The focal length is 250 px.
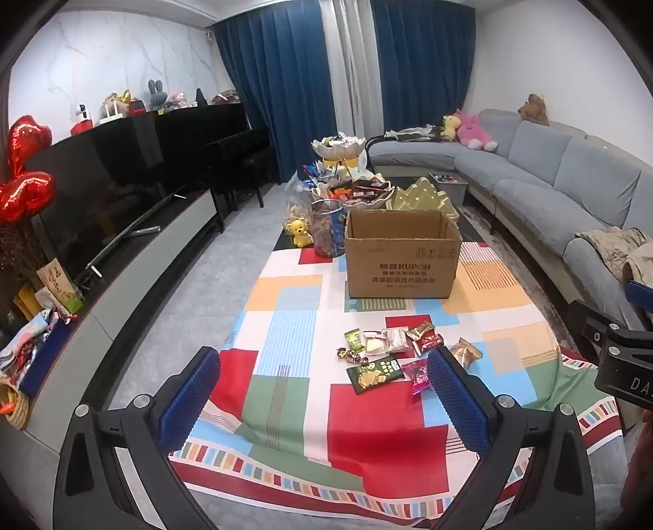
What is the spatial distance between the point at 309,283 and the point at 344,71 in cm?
260.6

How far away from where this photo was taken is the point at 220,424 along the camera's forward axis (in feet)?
0.930

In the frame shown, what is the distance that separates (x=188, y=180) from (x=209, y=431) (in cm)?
198.7

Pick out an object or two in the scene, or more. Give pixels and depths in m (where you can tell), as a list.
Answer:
- little yellow bear (299, 233): 0.735 m
- dark green pack (373, 373): 0.391 m
- long table (506, 293): 0.489 m
- brown box (402, 261): 0.469 m
- clear jar (326, 232)

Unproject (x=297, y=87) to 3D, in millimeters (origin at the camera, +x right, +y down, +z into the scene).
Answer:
(-278, -2038, 2126)

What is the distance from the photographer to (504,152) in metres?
1.667

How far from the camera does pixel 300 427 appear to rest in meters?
0.339

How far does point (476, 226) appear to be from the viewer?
1503mm

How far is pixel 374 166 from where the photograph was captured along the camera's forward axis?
2002 mm

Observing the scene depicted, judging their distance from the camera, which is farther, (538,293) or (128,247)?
(128,247)

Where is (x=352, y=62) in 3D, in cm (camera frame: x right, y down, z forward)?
(30.5, -227.6, 192.0)

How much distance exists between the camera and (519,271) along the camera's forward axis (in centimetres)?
108.4

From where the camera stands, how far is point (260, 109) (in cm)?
228.8

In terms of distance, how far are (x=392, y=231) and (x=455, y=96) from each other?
2744 millimetres

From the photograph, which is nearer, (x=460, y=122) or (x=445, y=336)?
(x=445, y=336)

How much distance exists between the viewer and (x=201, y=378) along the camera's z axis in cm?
8.7

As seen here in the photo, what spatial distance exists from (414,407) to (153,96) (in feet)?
7.648

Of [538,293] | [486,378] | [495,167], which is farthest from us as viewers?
[495,167]
